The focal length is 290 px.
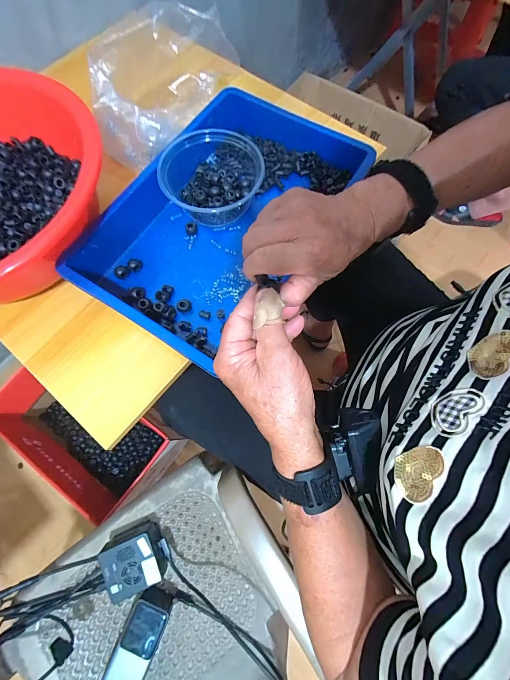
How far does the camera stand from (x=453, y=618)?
13.9 centimetres

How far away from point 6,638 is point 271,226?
0.666 m

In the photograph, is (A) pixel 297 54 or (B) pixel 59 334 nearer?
(B) pixel 59 334

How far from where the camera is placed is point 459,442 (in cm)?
17.1

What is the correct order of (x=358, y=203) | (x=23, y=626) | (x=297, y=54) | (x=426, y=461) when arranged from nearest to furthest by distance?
1. (x=426, y=461)
2. (x=358, y=203)
3. (x=23, y=626)
4. (x=297, y=54)

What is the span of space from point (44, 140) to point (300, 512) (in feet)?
1.956

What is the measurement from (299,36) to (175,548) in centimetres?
160.4

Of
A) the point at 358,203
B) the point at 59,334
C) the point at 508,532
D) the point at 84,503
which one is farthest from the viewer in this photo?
the point at 84,503

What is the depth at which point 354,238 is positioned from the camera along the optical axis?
23.8cm

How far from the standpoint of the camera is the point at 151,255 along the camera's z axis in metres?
0.412

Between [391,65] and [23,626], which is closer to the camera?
[23,626]

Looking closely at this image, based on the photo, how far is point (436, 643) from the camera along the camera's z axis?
13.7 cm

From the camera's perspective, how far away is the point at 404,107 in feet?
4.233

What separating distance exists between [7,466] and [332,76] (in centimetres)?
193.2

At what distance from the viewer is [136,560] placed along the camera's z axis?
430 mm

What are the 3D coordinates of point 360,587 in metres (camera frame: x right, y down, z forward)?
(0.080, 0.188, 0.221)

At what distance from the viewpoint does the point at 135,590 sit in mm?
424

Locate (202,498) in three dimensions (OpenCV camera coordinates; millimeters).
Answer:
(-88, 265, 484)

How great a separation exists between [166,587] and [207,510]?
12.7 cm

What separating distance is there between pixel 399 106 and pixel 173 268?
1497 mm

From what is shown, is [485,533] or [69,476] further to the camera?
[69,476]

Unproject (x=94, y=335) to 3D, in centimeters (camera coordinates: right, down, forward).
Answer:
(-20.9, -0.5, 37.7)

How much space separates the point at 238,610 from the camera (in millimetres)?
449
